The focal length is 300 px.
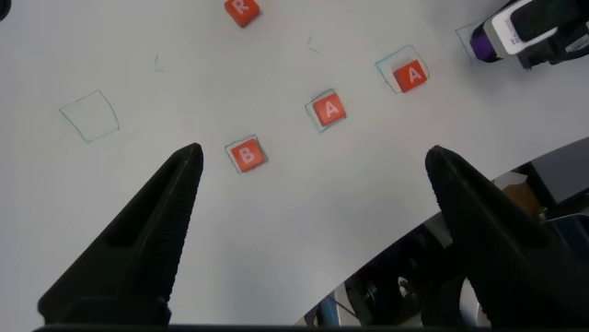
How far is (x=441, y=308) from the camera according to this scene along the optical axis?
0.38 meters

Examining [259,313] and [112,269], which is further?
[259,313]

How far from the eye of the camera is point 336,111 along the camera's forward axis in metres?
0.36

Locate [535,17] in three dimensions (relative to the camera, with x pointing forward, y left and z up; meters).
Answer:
(0.281, -0.235, 0.140)

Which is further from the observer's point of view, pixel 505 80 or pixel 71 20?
pixel 505 80

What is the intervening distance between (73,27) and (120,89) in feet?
0.29

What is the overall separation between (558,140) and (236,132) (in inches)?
17.30

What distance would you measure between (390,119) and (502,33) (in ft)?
0.46

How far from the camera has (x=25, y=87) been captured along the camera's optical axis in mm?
333

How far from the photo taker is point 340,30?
0.38 meters

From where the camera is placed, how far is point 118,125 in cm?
34.3

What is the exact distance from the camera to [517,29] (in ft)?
0.94

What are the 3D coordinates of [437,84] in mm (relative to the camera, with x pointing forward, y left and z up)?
(388, -195, 106)

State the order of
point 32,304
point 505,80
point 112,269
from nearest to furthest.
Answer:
point 112,269 < point 32,304 < point 505,80

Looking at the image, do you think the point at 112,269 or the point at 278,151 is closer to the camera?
the point at 112,269

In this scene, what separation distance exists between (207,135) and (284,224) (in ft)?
0.47

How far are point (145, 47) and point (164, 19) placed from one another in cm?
4.0

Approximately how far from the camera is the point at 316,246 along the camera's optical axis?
14.37 inches

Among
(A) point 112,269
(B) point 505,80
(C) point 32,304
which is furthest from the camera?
(B) point 505,80

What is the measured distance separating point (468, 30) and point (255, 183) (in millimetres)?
349

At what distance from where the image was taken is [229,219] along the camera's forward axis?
1.162 ft

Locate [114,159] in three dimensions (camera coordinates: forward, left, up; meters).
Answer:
(0.342, 0.202, 0.007)

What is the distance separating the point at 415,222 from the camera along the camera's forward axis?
14.93 inches
